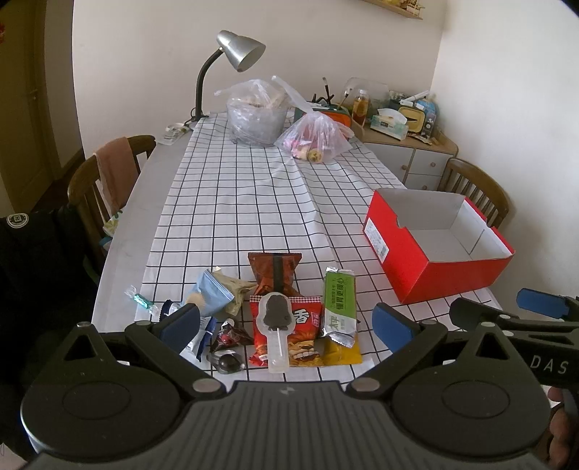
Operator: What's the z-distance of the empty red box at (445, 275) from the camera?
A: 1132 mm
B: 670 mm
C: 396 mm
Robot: C: 396 mm
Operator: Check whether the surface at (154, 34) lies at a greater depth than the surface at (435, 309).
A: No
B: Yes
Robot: B: Yes
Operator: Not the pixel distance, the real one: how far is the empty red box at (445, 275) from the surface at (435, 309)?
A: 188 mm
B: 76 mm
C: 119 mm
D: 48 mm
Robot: B: 76 mm
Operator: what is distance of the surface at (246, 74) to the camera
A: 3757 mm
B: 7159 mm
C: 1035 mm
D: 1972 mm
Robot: C: 1035 mm
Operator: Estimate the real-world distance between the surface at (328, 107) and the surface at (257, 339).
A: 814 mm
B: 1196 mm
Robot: A: 814 mm
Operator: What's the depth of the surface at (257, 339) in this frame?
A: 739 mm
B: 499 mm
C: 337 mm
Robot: C: 337 mm
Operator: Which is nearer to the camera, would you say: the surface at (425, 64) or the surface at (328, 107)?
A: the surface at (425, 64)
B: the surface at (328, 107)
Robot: B: the surface at (328, 107)
